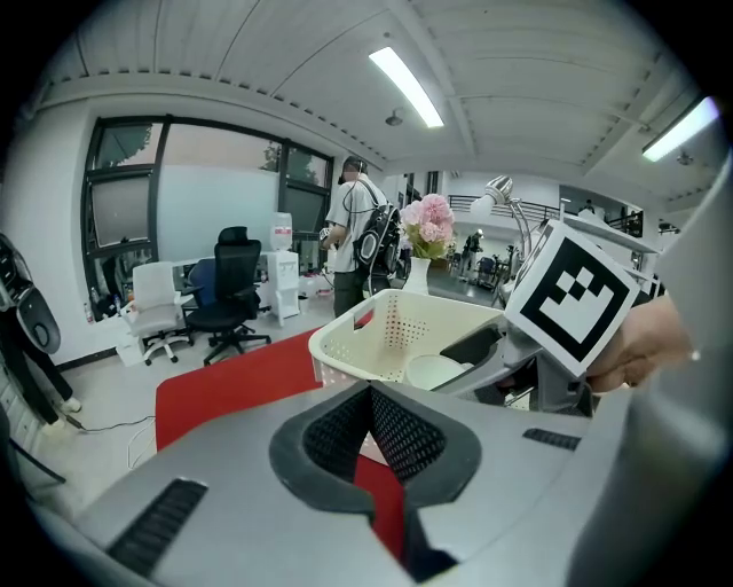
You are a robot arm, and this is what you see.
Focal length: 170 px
<question>If I'm looking through this camera, how far away is the spot at (244, 236) (m)?</question>
<answer>1.31 metres</answer>
<question>camera to the spot at (315, 252) distance pls
I need it in m.</question>
<answer>2.99 metres</answer>
<question>Depth-wise, which is further back, the spot at (225, 396) or the spot at (427, 393)?</question>
<answer>the spot at (225, 396)</answer>
<question>Is distance camera to the spot at (448, 182) smaller than 9 metres?</question>
<answer>yes</answer>
<question>Calculate the distance from the spot at (315, 252) to the spot at (244, 236). I need it in m.</question>
<answer>1.71 metres</answer>
<question>Distance of the spot at (215, 384) from the lens (m)?</question>
<answer>0.22 metres</answer>
<question>How far apart are the spot at (448, 182) and the spot at (225, 396) in real space, point to point (m)?</question>
<answer>8.17 metres</answer>
<question>How far is it from the spot at (215, 384) over to the spot at (451, 154) (m)?</question>
<answer>3.94 metres</answer>
